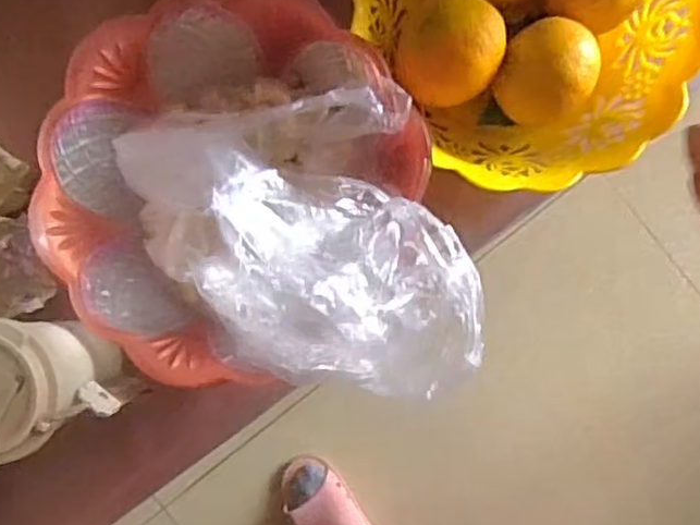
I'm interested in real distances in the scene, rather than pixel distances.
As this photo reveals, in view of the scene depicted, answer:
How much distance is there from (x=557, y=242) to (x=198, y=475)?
0.624 m

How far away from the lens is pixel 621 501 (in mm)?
1014

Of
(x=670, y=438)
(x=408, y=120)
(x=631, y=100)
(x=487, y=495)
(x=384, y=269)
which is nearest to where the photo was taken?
(x=384, y=269)

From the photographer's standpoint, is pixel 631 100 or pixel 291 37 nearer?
pixel 291 37

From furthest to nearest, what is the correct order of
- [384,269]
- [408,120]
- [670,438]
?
[670,438] → [408,120] → [384,269]

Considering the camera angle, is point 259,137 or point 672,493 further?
point 672,493

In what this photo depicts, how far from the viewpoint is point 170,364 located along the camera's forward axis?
489mm

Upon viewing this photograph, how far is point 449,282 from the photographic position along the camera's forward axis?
39.3 cm

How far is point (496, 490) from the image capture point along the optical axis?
1082mm

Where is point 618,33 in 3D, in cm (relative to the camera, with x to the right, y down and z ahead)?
(20.1, -17.3, 58.8)

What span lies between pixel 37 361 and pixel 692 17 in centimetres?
49.8

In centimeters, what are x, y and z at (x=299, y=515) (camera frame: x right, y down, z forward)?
(-7.4, 36.6, 100.0)

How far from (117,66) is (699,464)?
861mm

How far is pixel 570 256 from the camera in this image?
1.023 m

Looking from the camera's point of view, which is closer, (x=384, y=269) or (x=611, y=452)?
(x=384, y=269)

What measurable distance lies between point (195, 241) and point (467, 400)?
0.814m

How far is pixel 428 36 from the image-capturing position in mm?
536

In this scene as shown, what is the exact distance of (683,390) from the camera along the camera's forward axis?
963 mm

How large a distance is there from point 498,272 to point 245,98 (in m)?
0.628

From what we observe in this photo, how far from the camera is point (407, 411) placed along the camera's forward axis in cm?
110.1

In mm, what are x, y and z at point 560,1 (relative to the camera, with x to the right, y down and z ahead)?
(149, -188, 558)

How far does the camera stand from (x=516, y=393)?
1.077m

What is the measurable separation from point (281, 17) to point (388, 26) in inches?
4.15
